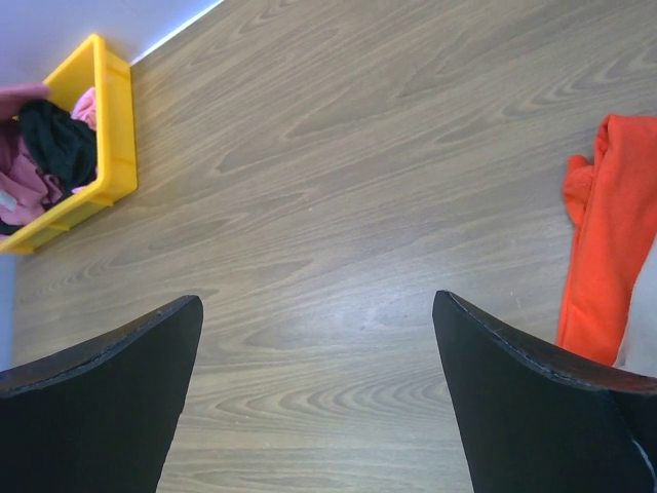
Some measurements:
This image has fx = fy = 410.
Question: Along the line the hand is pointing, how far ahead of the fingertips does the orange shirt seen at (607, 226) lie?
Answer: Approx. 3.6 inches.

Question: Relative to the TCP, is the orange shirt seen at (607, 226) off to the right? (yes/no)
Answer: Yes.

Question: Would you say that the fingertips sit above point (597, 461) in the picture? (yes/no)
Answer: Yes.

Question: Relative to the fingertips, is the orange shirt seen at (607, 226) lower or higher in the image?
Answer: Higher.

